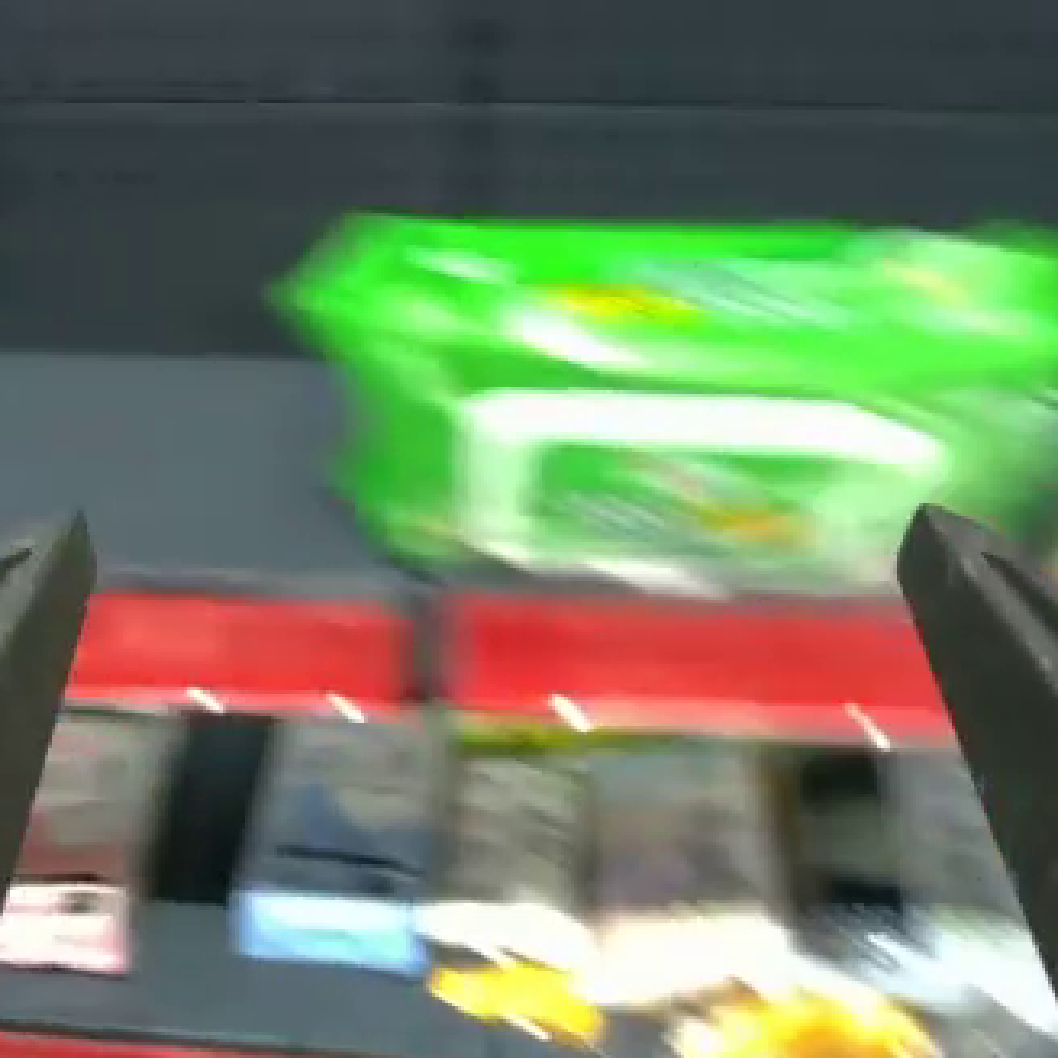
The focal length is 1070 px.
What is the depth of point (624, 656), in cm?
34.2
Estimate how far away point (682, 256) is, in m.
0.300
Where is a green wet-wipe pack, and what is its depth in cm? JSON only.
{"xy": [675, 404], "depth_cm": 27.4}
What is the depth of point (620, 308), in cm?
27.8
